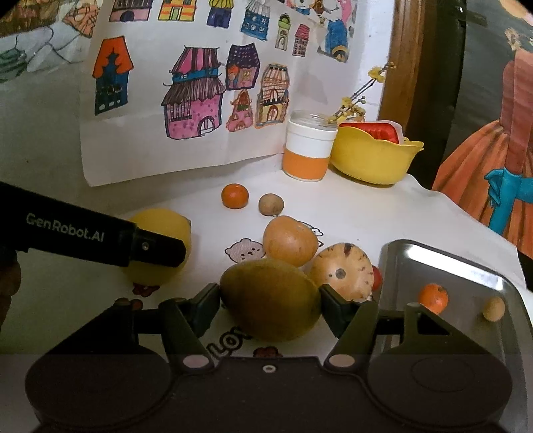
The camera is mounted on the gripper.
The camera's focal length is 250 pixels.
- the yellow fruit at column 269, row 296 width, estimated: 4.9 centimeters
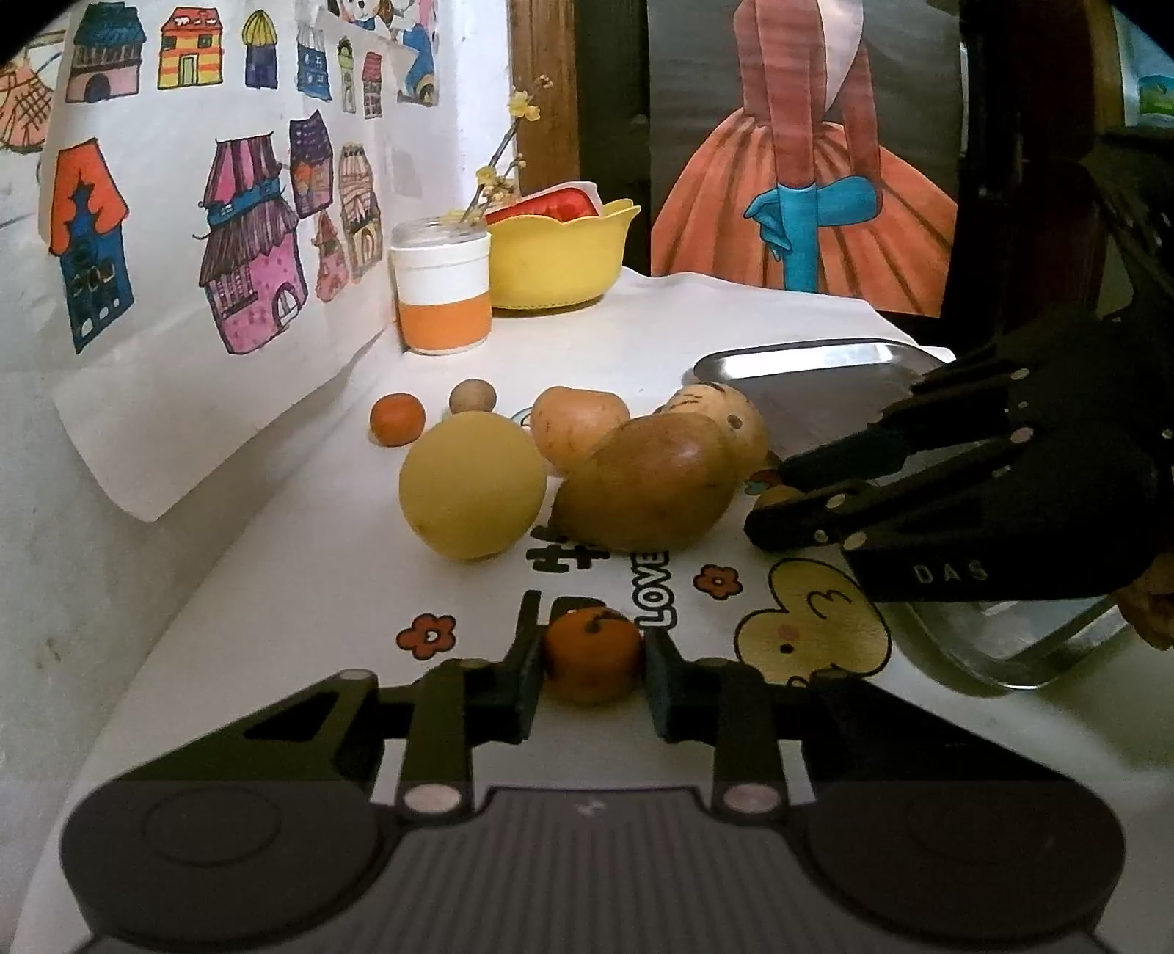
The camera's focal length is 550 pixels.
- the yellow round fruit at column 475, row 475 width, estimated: 5.7 centimeters
